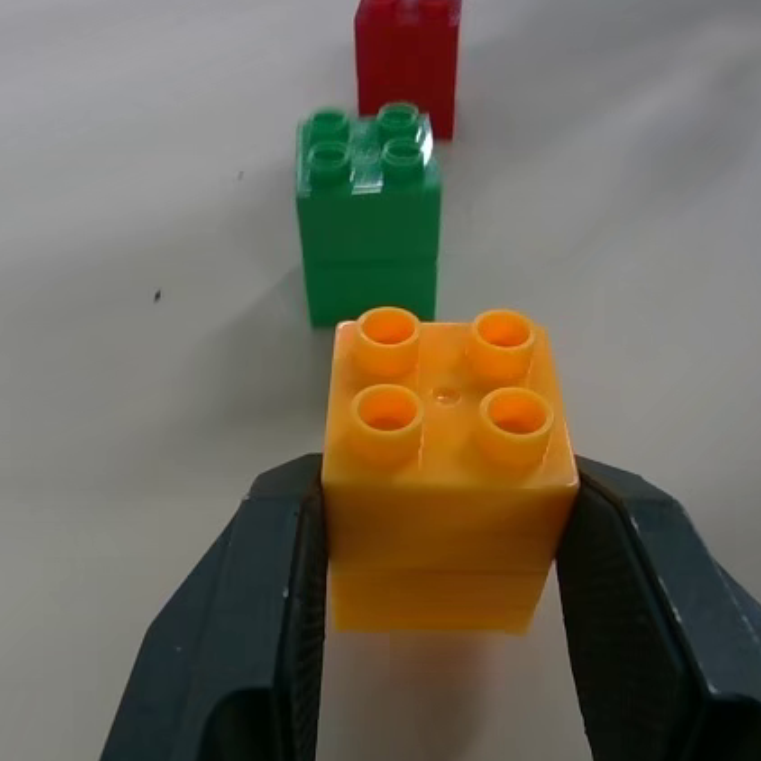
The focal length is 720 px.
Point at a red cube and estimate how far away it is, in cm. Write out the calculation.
Position in the image: (410, 62)
Edges: (356, 70), (457, 70)
Apparent span = 457 − 356 = 101 px
Actual span ≈ 3.0 cm
Depth = focal length × actual span / apparent span = 720 × 3.0 / 101 = 21.4 cm
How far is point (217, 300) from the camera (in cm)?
18.5
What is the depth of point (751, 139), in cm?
21.9
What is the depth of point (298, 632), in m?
0.066
